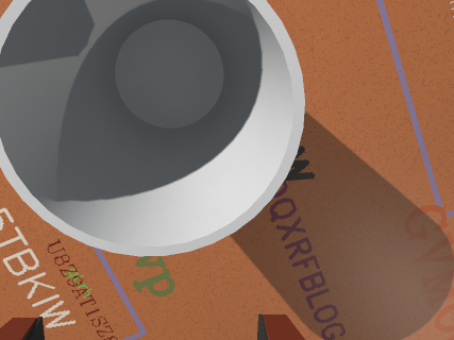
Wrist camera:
TCP correction for the cup	Left 1.6 centimeters, then up 3.5 centimeters.
fingertip advance needed to reach the cup	11.2 centimeters.
pixel [235, 115] offset left or right of the jaws	Right 2.5 centimeters.
pixel [235, 115] vertical misalignment, end effector frame	Up 3.4 centimeters.
